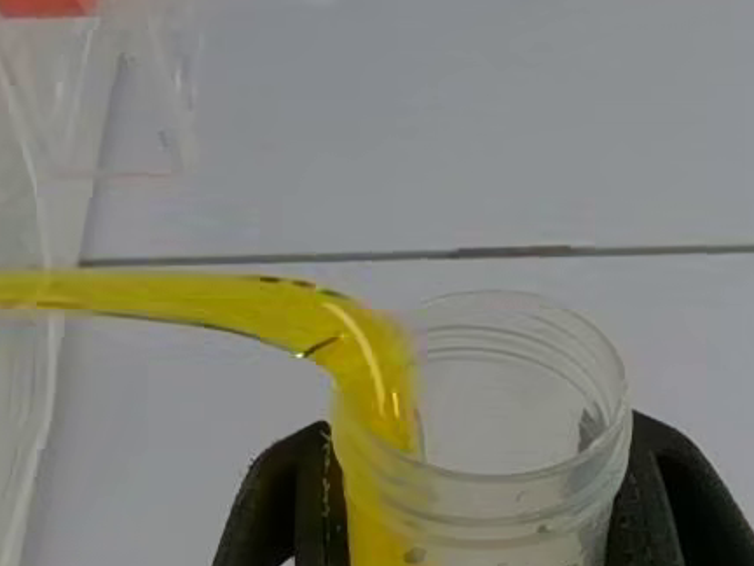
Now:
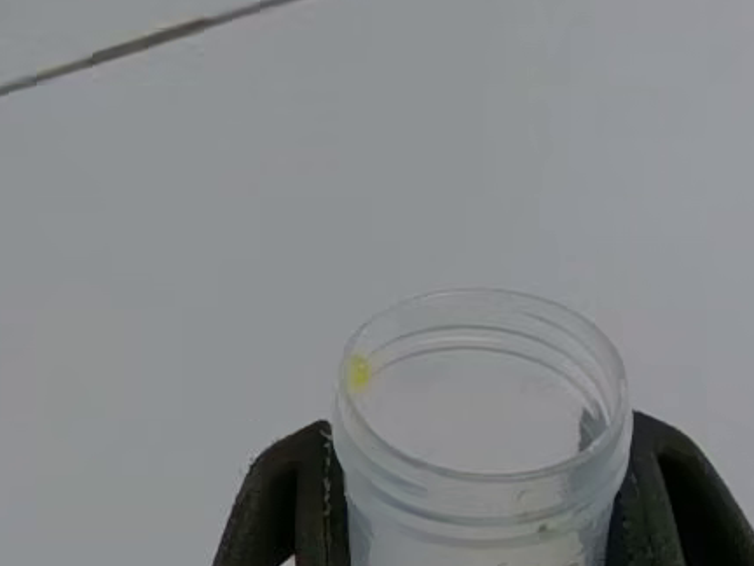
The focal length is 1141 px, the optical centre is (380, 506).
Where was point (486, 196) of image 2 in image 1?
out of view
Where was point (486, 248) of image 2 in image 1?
out of view
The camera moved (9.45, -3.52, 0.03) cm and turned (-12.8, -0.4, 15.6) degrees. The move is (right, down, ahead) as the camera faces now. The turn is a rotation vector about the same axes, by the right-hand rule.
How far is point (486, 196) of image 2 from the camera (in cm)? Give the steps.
Match in image 1: out of view, so can't triangulate
Depth by eye: about 37.6 cm
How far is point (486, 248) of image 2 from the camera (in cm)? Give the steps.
Match in image 1: out of view, so can't triangulate
Depth by eye: about 37.3 cm
